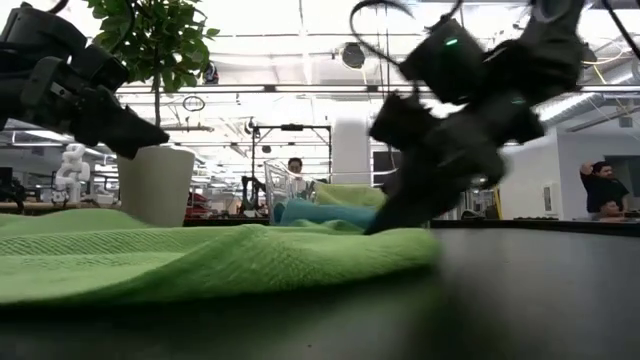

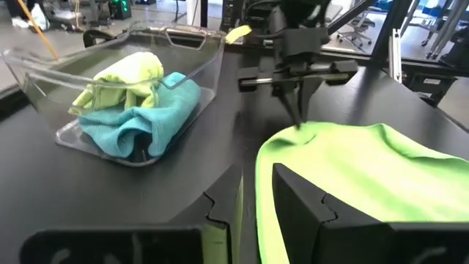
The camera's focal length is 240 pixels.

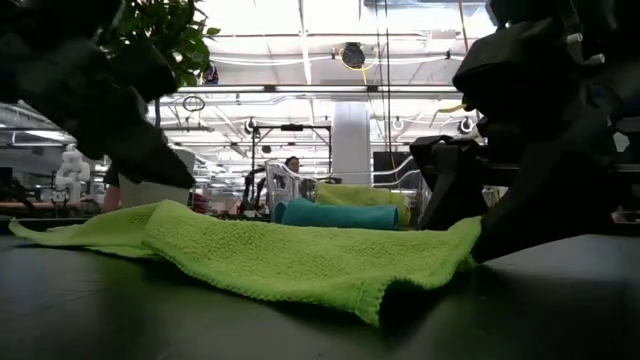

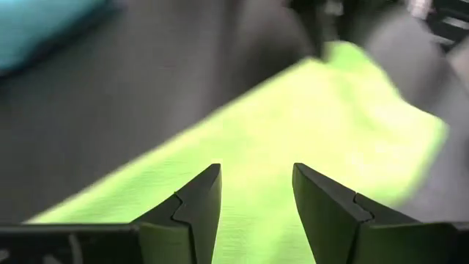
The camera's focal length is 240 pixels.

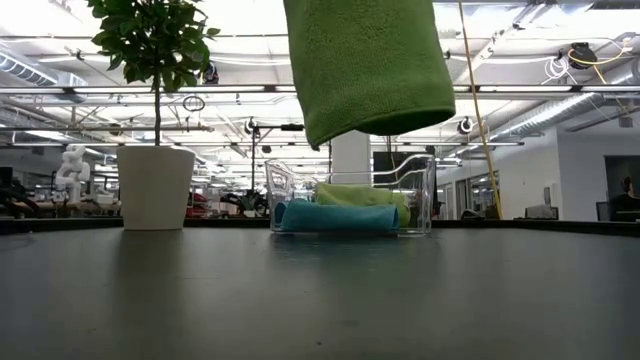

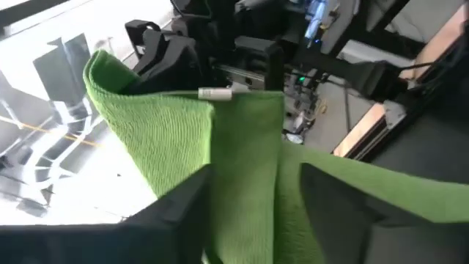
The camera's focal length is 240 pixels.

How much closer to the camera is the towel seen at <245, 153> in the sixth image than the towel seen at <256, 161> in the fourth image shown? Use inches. 2.7 in
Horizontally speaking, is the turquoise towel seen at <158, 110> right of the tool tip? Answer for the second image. no
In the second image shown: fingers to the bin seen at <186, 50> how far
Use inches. about 15.2 in
